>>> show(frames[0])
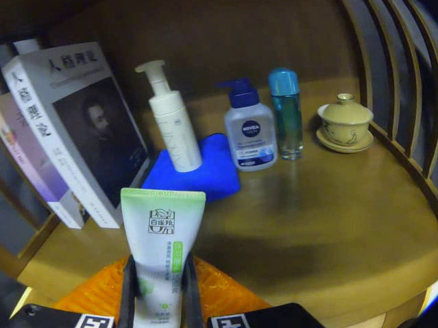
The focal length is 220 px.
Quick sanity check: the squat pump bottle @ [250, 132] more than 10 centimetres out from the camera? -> Yes
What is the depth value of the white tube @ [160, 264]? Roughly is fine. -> 11 centimetres
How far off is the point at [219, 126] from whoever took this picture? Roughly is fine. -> 39 centimetres
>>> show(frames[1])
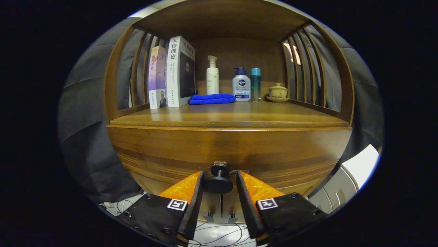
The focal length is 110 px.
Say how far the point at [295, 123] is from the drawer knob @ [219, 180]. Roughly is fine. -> 12 centimetres
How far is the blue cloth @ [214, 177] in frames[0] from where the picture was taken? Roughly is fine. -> 29 centimetres
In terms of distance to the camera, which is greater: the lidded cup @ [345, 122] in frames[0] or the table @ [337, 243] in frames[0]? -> The lidded cup
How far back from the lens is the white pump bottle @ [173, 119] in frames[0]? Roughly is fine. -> 28 centimetres
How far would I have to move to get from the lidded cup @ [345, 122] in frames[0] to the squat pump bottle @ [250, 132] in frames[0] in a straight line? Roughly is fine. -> 14 centimetres
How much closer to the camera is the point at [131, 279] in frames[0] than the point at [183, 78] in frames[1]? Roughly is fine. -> 19 centimetres
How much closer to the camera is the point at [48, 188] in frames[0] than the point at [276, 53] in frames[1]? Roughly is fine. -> 14 centimetres
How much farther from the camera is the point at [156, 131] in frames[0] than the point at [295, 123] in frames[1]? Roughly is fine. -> 26 centimetres
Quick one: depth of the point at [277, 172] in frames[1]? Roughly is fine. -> 14 centimetres
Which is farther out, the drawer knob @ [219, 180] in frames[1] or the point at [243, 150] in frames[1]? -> The point at [243, 150] in frames[1]
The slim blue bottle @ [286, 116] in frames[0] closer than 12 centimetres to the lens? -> No
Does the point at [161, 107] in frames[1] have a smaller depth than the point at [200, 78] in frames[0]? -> Yes
